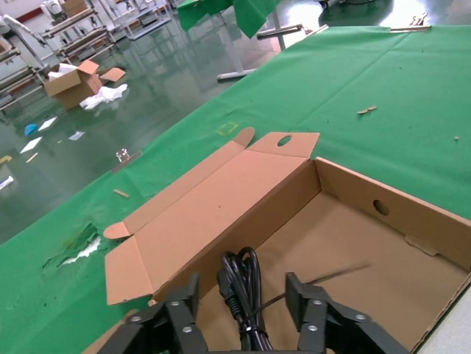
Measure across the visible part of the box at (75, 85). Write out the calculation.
Actual span ≈ 63.6 cm
Edge pixels: (54, 97), (96, 75)
Apparent span = √((96 − 54)² + (97 − 75)²) = 47 px
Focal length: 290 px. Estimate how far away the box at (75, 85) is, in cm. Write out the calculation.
Distance = focal length × actual span ÷ apparent span = 290 × 63.6 ÷ 47 = 392.4 cm
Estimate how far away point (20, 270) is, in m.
0.490
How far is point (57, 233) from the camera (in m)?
0.532
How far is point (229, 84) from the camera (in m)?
2.725
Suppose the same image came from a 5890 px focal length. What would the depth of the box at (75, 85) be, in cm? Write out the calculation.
Distance = focal length × actual span ÷ apparent span = 5890 × 63.6 ÷ 47 = 7970.3 cm
